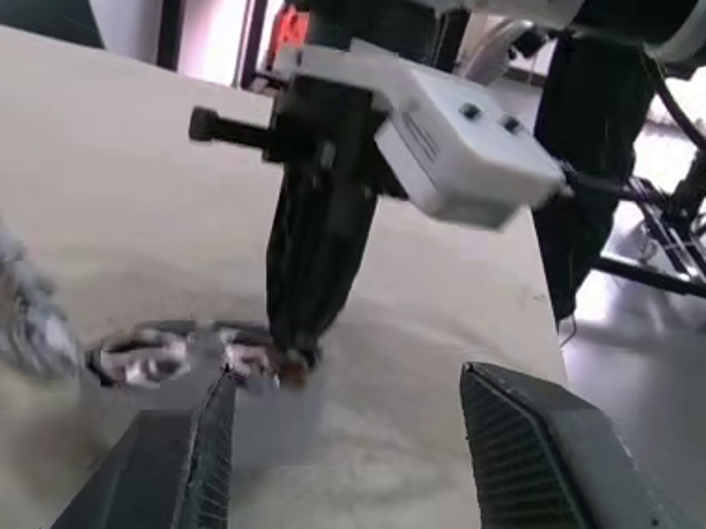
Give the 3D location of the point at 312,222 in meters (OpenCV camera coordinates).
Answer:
(-0.014, -0.014, 0.259)

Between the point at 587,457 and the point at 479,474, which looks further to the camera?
the point at 479,474

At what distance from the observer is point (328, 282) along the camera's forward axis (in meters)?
0.266

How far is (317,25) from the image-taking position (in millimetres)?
256

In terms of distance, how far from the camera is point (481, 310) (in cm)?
41.5

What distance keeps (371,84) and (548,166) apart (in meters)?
0.057

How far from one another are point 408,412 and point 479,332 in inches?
3.72

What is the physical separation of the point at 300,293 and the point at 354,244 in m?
0.027

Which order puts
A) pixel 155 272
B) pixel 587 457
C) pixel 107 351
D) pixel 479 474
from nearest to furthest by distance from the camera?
1. pixel 587 457
2. pixel 479 474
3. pixel 107 351
4. pixel 155 272

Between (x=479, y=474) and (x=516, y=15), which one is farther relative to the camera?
(x=516, y=15)

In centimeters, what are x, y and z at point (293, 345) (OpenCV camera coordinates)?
(-2.2, 3.1, 27.7)

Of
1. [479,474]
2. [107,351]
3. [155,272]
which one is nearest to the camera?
[479,474]

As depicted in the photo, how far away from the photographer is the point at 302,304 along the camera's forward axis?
270mm

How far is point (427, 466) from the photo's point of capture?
0.937ft

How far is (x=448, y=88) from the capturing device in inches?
8.55

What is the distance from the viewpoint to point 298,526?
24.4cm

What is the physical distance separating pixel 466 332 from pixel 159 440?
32.5cm

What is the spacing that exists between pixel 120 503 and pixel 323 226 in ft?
0.638

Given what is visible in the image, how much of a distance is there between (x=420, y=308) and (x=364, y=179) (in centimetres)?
16.3

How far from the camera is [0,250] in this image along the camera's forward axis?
21.2 centimetres

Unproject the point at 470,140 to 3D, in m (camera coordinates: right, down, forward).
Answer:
(0.030, -0.031, 0.194)

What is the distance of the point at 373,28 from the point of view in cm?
25.3

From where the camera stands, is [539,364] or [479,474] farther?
[539,364]
